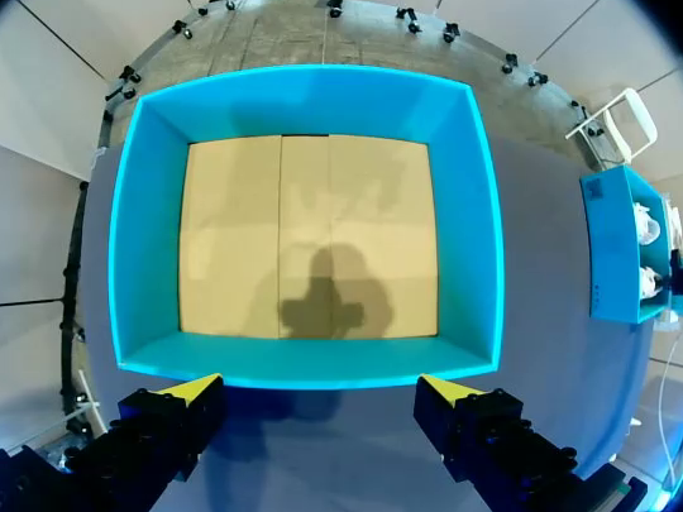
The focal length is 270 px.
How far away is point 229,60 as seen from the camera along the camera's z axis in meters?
1.15

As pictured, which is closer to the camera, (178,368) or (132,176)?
(178,368)

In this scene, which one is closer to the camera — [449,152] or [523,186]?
[449,152]

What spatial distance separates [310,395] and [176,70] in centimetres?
182.9

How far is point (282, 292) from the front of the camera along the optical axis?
331mm

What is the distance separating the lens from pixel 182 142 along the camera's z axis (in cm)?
31.3

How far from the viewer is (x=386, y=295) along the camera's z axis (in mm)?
340

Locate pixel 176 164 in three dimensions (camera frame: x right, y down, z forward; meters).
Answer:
(-0.225, -0.132, 0.305)

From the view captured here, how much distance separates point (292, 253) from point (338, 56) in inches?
57.17

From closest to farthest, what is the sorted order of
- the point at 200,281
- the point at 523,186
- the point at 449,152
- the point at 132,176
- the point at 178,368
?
the point at 178,368 < the point at 132,176 < the point at 449,152 < the point at 200,281 < the point at 523,186

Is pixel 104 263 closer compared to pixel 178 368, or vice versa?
pixel 178 368

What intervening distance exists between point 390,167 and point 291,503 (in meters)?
0.57

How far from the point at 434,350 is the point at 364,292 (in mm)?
115

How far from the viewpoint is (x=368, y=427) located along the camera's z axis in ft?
1.08

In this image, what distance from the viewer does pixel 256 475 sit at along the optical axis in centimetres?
30.5

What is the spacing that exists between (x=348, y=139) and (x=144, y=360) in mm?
366

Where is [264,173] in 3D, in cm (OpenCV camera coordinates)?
(-10.1, -11.3, 34.0)

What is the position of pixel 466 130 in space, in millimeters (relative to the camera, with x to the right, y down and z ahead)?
(138, -139, 249)

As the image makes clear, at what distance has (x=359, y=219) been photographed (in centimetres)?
34.5

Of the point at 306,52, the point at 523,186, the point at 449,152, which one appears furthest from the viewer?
the point at 306,52

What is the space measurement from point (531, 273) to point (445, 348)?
23.7 cm

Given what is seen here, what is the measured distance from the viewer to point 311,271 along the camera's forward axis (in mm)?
336

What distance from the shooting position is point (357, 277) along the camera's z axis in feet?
1.11
